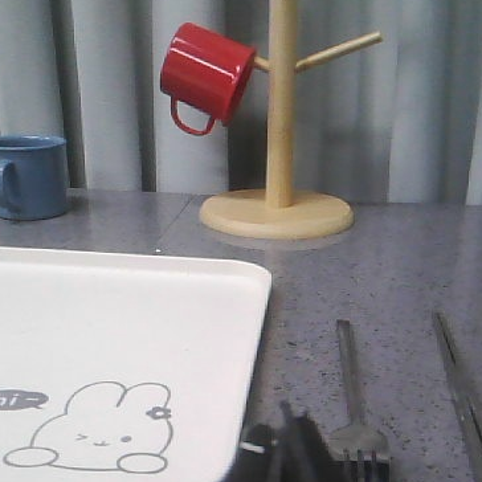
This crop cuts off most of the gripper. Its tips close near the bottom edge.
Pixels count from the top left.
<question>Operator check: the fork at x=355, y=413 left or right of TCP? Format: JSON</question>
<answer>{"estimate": "right"}</answer>
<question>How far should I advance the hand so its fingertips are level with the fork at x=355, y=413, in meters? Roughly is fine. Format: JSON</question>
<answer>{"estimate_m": 0.17}</answer>
